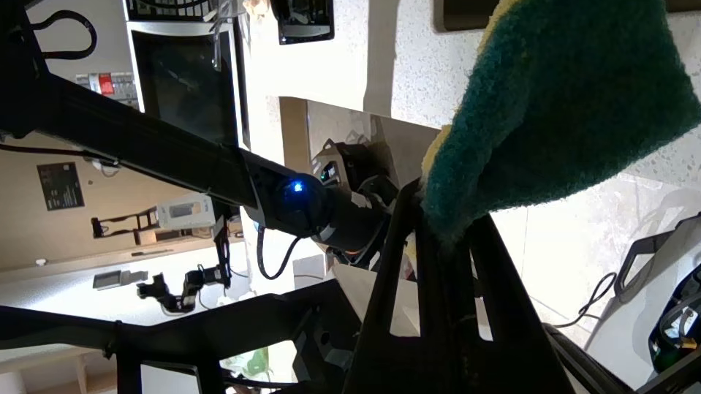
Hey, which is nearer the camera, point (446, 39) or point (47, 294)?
Point (446, 39)
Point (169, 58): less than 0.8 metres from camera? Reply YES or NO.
NO
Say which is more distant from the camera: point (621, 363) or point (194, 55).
Point (194, 55)
